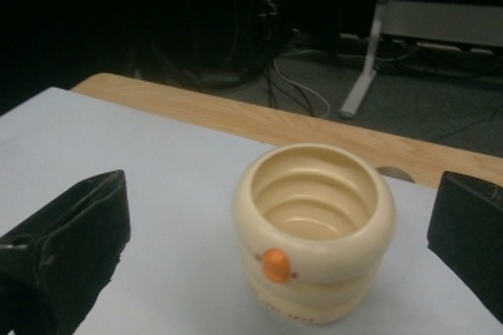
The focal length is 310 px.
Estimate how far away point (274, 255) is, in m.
0.167
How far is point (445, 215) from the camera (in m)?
0.084
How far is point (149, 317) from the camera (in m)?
0.238
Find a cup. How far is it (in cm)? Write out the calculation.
Pixel: (314, 204)
Edge pixels: (272, 308), (341, 150)
Size in the image = sqrt((341 - 272)^2 + (308 - 150)^2) = 172 px
Real size ≈ 11.9 cm
Depth = focal length * real size / size in the image = 310 * 11.9 / 172 = 21.4 cm
